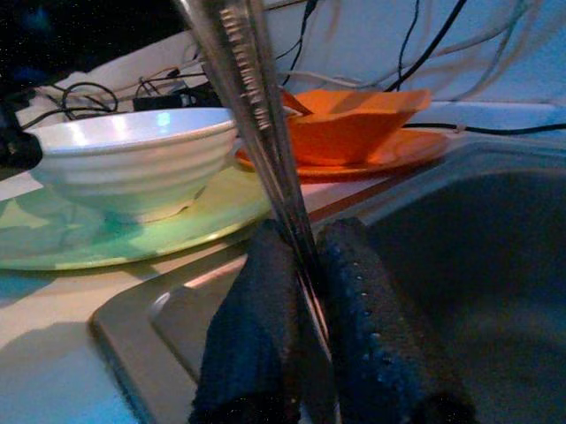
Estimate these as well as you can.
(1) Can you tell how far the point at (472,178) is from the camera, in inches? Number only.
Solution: 12.8
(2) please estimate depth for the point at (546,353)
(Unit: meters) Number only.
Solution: 0.332
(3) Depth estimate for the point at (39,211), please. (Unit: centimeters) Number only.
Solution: 29.3
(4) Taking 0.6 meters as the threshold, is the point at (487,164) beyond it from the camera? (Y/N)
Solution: N
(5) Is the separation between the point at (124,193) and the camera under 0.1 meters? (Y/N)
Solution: N
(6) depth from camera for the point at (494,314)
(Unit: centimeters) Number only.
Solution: 35.4
